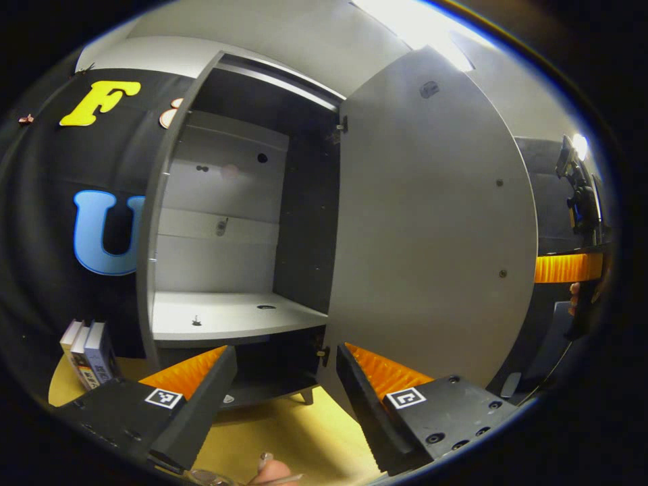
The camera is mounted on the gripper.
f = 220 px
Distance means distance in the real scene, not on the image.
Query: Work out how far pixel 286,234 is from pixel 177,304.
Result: distance from pixel 286,234 to pixel 177,304 is roughly 36.3 centimetres
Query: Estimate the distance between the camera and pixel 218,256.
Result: In camera coordinates, pixel 218,256 has a depth of 53.3 centimetres.
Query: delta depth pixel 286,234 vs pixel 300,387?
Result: The camera's distance to pixel 286,234 is greater than its distance to pixel 300,387 by 21.4 centimetres.
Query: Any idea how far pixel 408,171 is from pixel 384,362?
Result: A string stretched from pixel 408,171 to pixel 384,362 would measure 32.3 centimetres.
